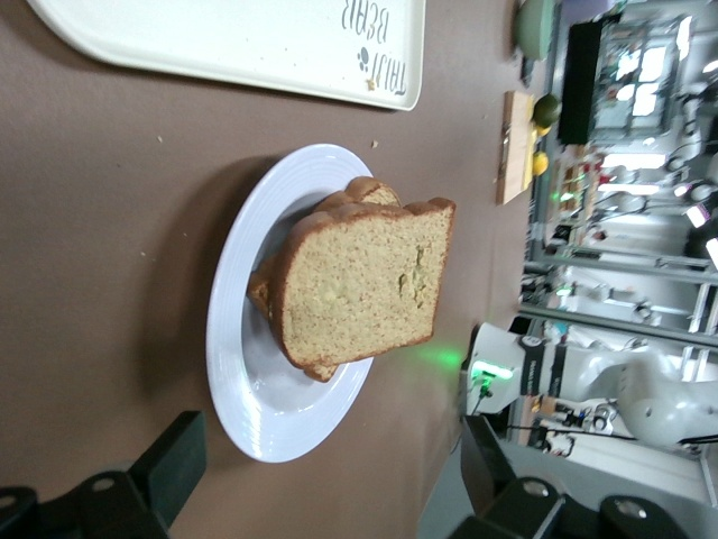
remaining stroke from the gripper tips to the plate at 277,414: 12.6 centimeters
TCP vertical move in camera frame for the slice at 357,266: Up
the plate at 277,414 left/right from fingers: Left by 4.7 centimeters
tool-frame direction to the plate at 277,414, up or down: Down
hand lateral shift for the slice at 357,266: Right by 0.7 centimeters
